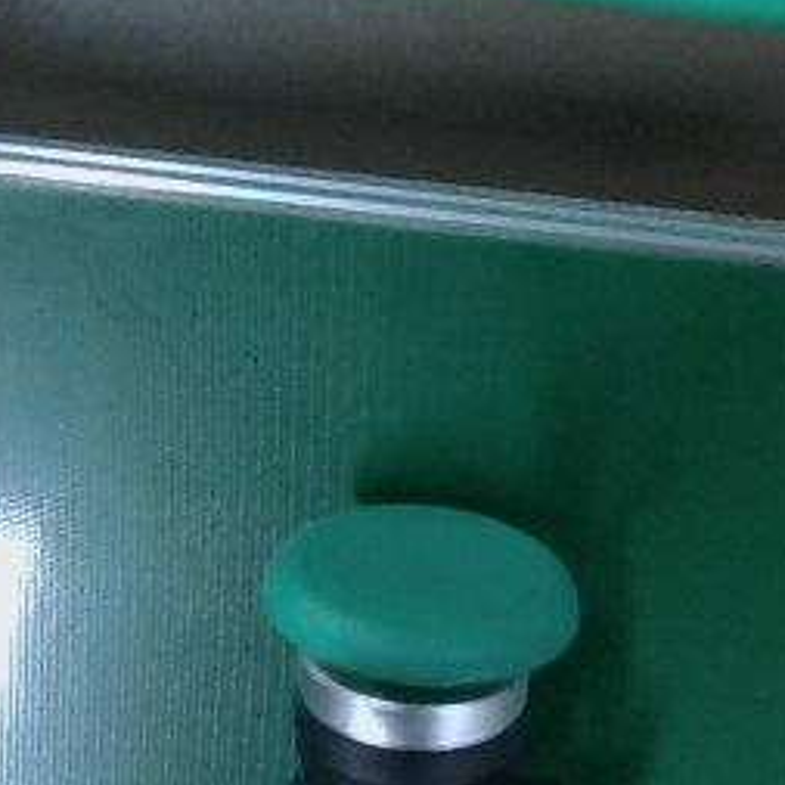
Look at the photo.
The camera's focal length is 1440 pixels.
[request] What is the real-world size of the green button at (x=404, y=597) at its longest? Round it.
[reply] Approximately 4 centimetres
